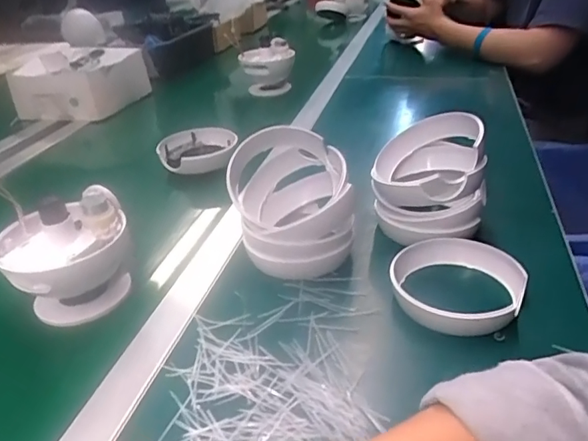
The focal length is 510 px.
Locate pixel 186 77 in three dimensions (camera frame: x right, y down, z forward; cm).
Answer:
(-28.8, -38.1, 134.9)

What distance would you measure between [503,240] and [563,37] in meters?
0.716

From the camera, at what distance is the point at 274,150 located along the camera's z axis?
55.0 centimetres

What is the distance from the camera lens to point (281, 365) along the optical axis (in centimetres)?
40.9

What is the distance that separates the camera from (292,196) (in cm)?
56.2

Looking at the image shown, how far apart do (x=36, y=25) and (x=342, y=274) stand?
5.084ft

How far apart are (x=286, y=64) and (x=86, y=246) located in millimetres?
646

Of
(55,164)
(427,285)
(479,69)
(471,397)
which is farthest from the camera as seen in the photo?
(479,69)

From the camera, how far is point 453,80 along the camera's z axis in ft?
3.641

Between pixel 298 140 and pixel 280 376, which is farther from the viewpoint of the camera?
pixel 298 140

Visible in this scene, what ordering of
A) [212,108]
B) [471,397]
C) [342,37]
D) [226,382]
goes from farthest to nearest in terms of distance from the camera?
[342,37] → [212,108] → [226,382] → [471,397]

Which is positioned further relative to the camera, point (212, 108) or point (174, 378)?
point (212, 108)

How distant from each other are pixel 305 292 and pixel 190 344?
12.2cm

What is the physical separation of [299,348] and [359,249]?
15.8 centimetres

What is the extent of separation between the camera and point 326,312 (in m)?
0.464

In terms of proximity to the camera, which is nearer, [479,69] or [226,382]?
[226,382]

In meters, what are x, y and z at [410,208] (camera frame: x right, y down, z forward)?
(0.119, -0.012, 0.517)

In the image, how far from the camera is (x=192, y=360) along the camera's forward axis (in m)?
0.420

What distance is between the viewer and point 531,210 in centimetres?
62.2

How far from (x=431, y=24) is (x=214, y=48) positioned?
526mm

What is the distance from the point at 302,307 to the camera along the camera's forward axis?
1.546 ft

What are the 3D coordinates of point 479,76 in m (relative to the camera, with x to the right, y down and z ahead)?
(0.380, -0.295, 1.041)

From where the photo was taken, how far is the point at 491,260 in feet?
1.606
